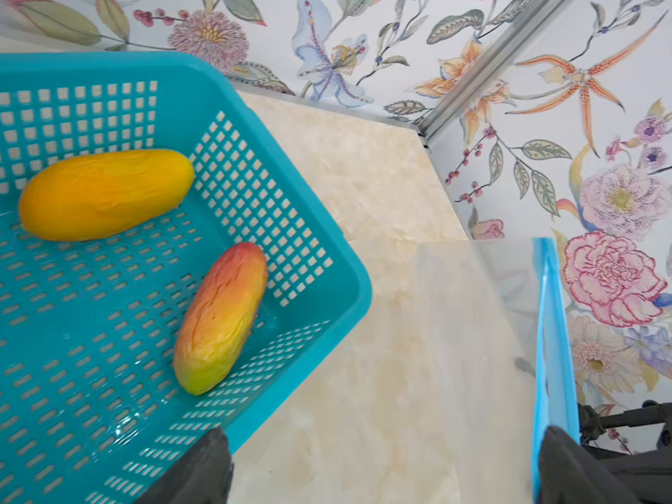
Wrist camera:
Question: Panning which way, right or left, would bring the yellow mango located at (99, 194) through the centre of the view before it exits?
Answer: left

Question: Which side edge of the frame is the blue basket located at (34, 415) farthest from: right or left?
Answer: right

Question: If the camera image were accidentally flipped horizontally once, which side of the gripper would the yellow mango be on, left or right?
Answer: right

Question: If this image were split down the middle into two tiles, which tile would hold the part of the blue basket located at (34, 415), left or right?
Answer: left

